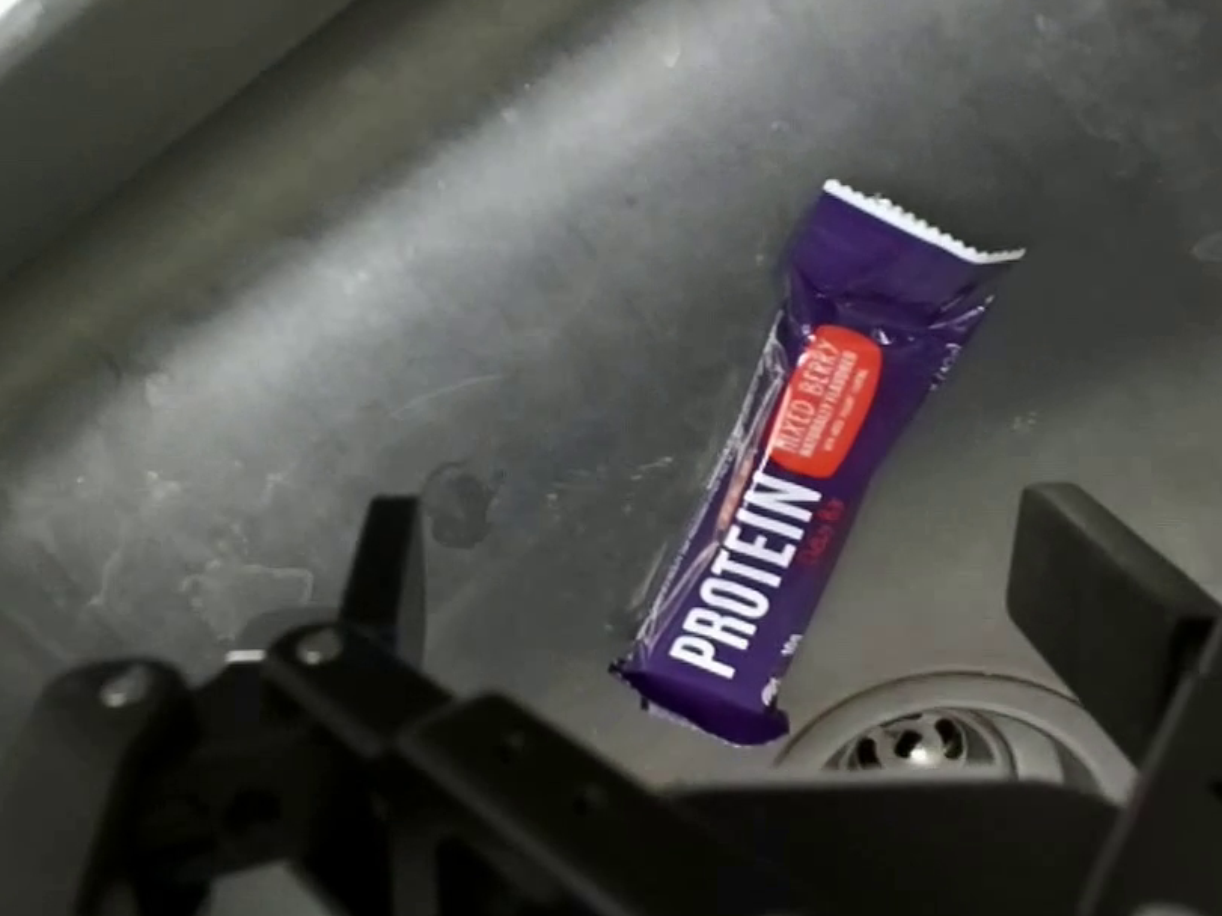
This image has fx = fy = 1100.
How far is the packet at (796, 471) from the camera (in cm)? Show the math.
True size ≈ 14.0 cm
Endpoints: (676, 717), (921, 219)
Size in pixels = sqrt((921 - 676)^2 + (717 - 219)^2) = 555 px
Distance from the camera = focal length * true size / size in pixels = 1100 * 14.0 / 555 = 27.7 cm
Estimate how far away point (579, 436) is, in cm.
28.7
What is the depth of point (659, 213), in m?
0.268
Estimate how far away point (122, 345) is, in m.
0.286
